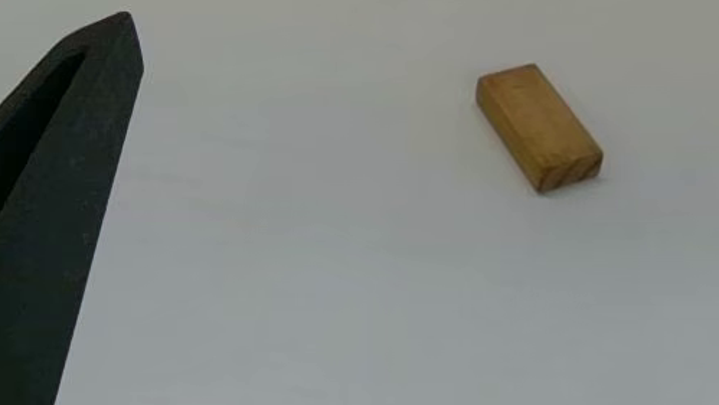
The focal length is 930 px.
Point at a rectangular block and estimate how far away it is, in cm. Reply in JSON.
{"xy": [552, 146], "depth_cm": 36.2}
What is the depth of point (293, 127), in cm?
38.6
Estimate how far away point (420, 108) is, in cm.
39.7
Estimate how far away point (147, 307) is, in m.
0.313
